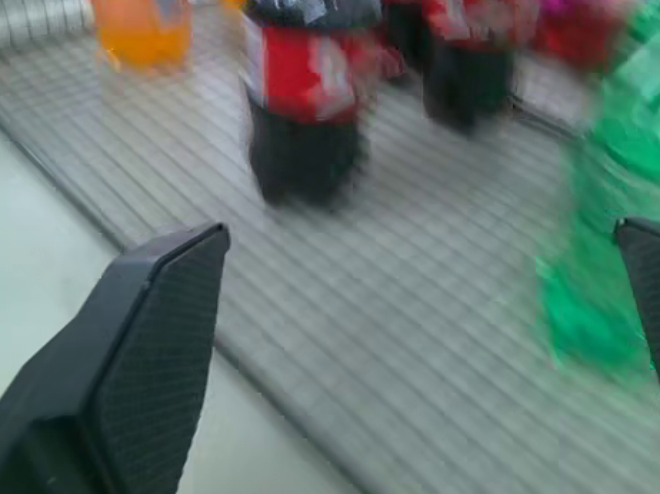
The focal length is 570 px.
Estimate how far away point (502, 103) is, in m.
0.370
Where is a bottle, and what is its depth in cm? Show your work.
Position in the image: (310, 10)
Edge pixels: (244, 33), (368, 36)
Size in the image = sqrt((368 - 244)^2 + (36 - 33)^2) = 124 px
True size ≈ 5.6 cm
Depth = focal length * true size / size in the image = 570 * 5.6 / 124 = 25.7 cm
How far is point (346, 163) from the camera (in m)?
0.298
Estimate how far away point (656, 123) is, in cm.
16.9
